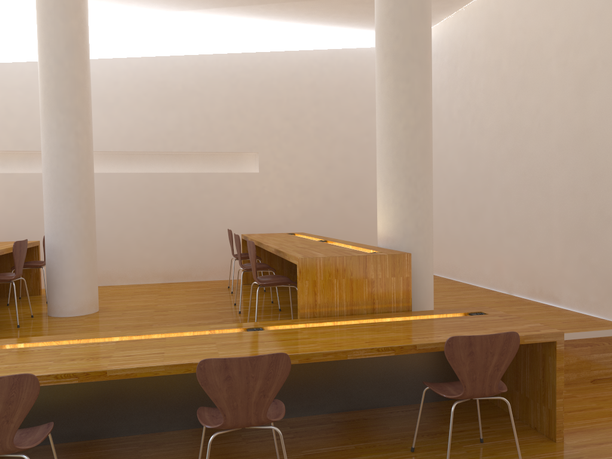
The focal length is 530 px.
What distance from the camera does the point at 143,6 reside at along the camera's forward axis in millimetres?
6007

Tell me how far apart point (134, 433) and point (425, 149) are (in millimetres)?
2737

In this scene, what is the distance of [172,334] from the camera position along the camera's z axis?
2.98 m

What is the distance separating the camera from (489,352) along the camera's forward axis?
8.09 feet

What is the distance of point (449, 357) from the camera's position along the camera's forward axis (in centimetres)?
244

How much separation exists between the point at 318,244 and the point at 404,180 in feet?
3.18

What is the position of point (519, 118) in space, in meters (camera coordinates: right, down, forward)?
(2.08, -1.08, 5.17)

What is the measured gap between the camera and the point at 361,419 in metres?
3.22

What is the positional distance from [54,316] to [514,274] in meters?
4.35

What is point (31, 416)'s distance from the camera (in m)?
2.93

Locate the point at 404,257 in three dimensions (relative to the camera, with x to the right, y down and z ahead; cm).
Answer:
(65, 19, 346)

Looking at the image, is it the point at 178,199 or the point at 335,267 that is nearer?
the point at 335,267

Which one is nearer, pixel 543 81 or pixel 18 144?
pixel 543 81

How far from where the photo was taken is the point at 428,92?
155 inches

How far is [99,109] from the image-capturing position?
6409 mm

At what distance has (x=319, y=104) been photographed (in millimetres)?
7038

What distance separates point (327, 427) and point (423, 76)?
254 centimetres

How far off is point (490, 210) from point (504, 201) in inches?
10.5

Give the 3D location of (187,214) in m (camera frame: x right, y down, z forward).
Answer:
(-1.49, -0.19, 6.70)

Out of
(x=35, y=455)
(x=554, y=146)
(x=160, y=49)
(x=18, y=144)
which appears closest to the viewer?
(x=35, y=455)

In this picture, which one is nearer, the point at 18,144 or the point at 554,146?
the point at 554,146

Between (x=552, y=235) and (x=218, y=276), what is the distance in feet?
13.0

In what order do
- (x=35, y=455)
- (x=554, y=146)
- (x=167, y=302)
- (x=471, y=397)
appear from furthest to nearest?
(x=167, y=302), (x=554, y=146), (x=35, y=455), (x=471, y=397)
